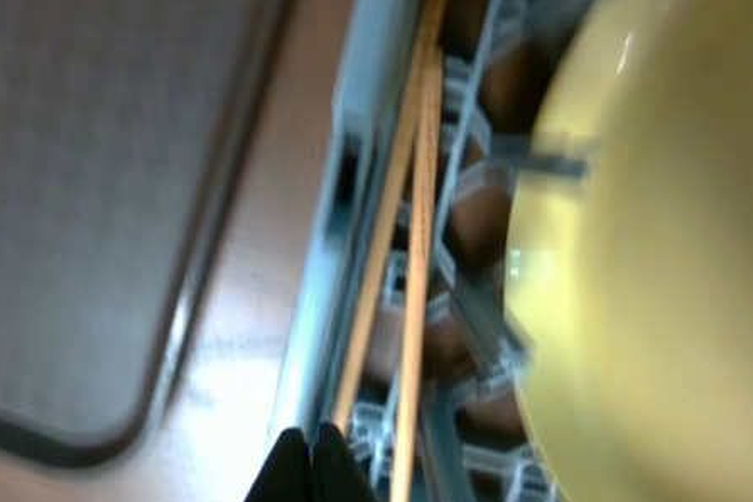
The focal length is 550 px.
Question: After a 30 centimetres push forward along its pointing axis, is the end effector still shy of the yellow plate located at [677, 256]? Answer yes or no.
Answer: No.

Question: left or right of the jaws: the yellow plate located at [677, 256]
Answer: Right.

